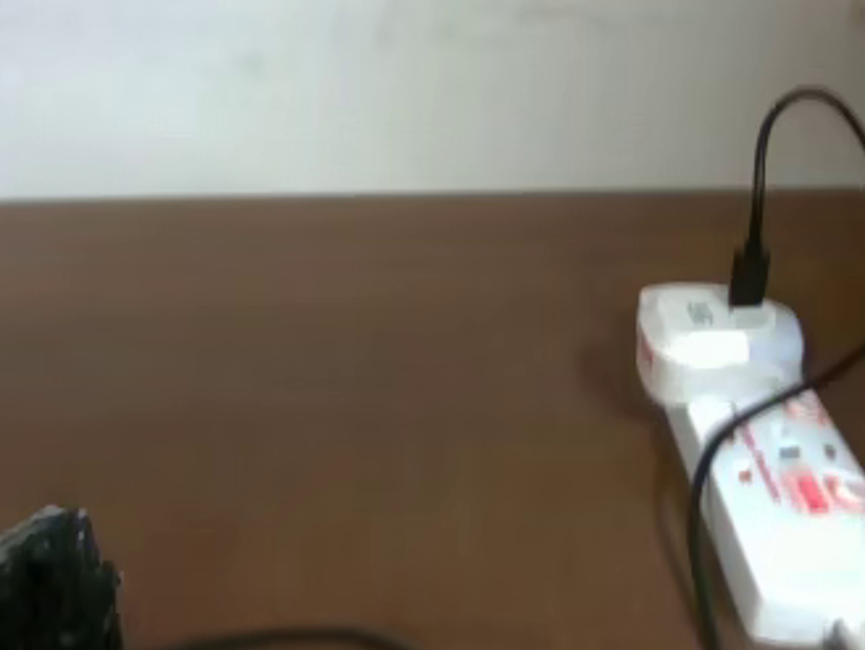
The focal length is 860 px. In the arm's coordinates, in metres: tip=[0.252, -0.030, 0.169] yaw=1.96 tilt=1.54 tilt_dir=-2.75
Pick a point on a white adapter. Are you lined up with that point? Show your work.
White adapter: pixel (813, 548)
Where the gripper would land if lowered straight down: below the picture
Gap right in the picture ≈ 0.106 m
Gap up in the picture ≈ 0.154 m
Picture right, in the arm's axes = (cos(yaw), sin(yaw)) = (cos(1.96), sin(1.96)) = (-0.379, 0.925)
Picture up, in the arm's axes = (-sin(yaw), cos(yaw)) = (-0.925, -0.379)
Move = gap right · picture right + gap up · picture up = 0.106 · (-0.379, 0.925) + 0.154 · (-0.925, -0.379) = (-0.183, 0.040) m
Target = tip + move = (0.252, -0.030) + (-0.183, 0.040) = (0.069, 0.010) m
Length of the move = √((-0.183)² + 0.040²) = 0.187 m
Lined up (within 0.02 m)? 0.187 ≥ 0.02, so no
